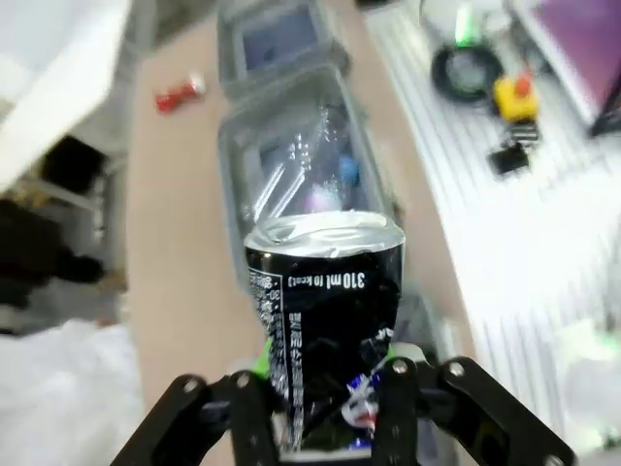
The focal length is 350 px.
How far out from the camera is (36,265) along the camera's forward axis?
115.6 centimetres

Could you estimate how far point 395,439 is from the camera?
0.253ft

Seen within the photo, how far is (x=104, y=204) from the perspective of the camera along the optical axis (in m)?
2.03

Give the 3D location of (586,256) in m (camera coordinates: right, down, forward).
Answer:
(0.507, 0.034, 0.506)

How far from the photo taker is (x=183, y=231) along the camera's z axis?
0.64 metres

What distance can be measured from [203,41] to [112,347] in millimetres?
764

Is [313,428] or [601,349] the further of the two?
[601,349]

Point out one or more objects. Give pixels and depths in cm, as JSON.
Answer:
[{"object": "crushed black can", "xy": [326, 301], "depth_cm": 10.0}]

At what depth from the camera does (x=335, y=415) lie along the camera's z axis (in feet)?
0.35

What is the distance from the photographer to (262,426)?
0.09 metres

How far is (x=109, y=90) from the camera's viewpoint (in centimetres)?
90.2

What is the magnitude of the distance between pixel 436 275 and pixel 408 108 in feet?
1.29

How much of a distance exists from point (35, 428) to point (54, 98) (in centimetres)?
119.8

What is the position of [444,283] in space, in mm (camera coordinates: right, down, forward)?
(187, 64, 465)

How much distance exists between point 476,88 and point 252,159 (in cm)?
47.8

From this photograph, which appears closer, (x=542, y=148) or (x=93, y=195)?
(x=542, y=148)

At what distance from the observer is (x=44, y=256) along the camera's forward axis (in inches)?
47.56

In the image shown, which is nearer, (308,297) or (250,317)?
(308,297)
